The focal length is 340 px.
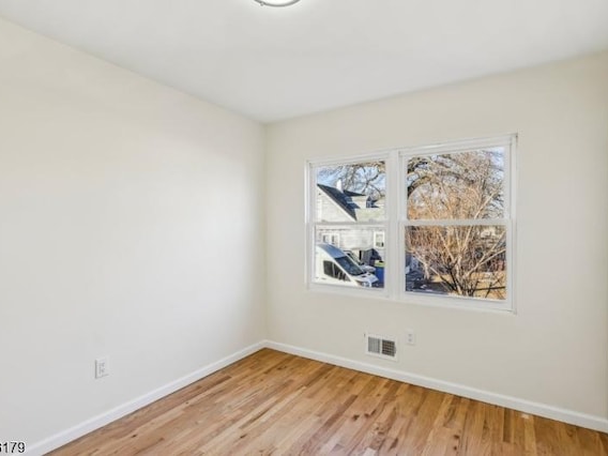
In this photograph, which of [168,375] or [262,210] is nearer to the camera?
[168,375]

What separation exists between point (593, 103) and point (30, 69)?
3579 millimetres

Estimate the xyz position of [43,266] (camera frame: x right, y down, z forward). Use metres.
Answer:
(-1.58, 0.23, 2.10)

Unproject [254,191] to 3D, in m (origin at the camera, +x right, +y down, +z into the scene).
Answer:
(-0.54, -0.40, 3.72)

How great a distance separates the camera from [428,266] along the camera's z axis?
2960mm

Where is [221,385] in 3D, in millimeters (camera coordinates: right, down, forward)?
(-714, 1361, 2950)

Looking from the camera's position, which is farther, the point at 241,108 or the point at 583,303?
the point at 241,108

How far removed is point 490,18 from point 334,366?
3011 millimetres

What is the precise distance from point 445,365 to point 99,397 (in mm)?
2615

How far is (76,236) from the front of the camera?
2.25m

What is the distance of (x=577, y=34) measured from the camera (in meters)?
2.01

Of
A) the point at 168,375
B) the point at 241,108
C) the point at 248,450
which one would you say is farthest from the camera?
the point at 241,108

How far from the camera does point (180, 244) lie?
9.64 feet

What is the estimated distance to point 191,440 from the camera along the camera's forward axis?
86.6 inches

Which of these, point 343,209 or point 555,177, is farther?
point 343,209

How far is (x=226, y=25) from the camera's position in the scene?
77.9 inches

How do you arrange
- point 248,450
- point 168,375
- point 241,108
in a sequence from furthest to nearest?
point 241,108 → point 168,375 → point 248,450

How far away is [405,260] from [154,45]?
2.54 meters

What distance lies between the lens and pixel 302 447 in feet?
6.98

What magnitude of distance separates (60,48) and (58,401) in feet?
7.31

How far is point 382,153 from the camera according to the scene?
3.15 meters

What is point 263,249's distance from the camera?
3855 millimetres

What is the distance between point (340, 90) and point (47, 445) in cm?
321
